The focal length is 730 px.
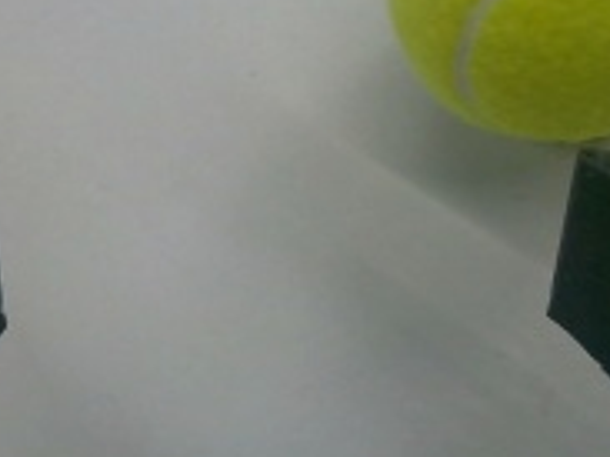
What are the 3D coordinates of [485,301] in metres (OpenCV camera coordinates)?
(0.037, 0.015, 0.155)

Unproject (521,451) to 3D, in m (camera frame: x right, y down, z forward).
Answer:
(0.040, 0.042, 0.144)

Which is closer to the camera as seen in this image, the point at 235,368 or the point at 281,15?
the point at 235,368

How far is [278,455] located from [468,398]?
0.04 m

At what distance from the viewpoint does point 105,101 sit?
0.626 feet

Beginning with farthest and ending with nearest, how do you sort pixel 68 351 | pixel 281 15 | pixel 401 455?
pixel 281 15
pixel 68 351
pixel 401 455

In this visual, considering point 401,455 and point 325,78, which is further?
point 325,78

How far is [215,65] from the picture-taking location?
189 mm

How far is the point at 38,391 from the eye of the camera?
0.17 metres

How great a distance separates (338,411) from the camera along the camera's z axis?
0.15 meters

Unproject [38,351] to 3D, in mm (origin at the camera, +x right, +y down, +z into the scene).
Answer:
(-64, 30, 168)

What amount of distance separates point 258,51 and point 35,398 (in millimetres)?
102

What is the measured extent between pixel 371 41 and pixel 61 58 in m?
0.09

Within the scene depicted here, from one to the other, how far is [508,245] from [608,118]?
0.04 meters

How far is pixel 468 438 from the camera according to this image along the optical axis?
0.15m

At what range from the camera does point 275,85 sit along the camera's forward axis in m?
0.18

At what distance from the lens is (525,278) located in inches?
6.12

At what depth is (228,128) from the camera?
18.1 cm

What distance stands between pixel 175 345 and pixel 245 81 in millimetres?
69

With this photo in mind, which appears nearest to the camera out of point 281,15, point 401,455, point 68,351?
point 401,455

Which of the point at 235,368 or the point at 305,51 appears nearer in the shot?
the point at 235,368

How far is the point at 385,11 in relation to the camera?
0.18m

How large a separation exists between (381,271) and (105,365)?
66 mm
